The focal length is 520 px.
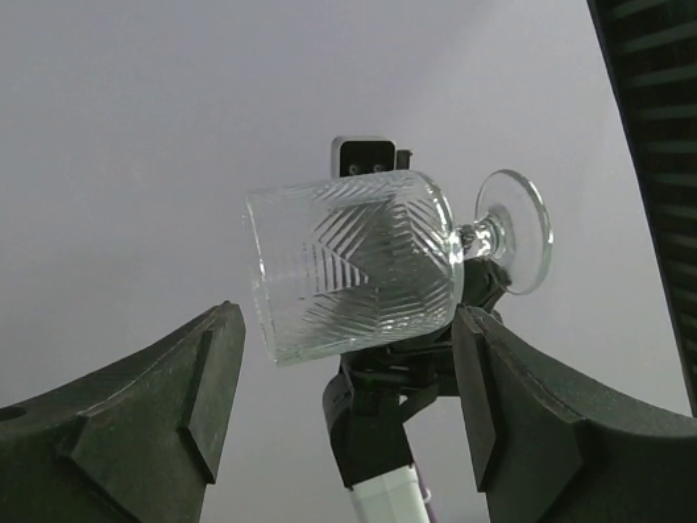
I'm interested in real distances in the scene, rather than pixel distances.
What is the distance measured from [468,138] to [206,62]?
0.355 m

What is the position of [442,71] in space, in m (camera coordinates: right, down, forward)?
(0.125, -0.254, 0.680)

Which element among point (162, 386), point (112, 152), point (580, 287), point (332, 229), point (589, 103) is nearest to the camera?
point (162, 386)

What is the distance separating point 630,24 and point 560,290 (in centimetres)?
262.3

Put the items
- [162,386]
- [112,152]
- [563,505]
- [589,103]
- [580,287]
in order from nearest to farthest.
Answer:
1. [563,505]
2. [162,386]
3. [112,152]
4. [589,103]
5. [580,287]

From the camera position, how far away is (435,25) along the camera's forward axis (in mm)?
667

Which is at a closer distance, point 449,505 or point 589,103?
point 589,103

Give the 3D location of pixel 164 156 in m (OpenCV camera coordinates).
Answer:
(-0.231, -0.132, 0.653)

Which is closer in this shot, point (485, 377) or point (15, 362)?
point (485, 377)

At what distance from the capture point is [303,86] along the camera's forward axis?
661mm

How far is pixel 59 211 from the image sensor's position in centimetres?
64.6

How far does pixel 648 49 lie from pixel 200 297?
2876 mm

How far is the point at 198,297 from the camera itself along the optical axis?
69.1cm

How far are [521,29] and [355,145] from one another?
0.464 m

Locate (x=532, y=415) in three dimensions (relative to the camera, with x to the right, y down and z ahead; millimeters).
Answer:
(28, 24, 78)

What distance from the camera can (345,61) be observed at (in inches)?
26.04

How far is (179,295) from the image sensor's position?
2.253 feet

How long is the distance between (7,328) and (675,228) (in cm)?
340.8

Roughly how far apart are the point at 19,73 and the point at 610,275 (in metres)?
0.840

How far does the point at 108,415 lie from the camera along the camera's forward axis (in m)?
0.076

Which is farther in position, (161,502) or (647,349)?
(647,349)

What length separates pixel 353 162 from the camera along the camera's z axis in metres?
0.360

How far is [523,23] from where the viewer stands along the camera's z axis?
26.87 inches
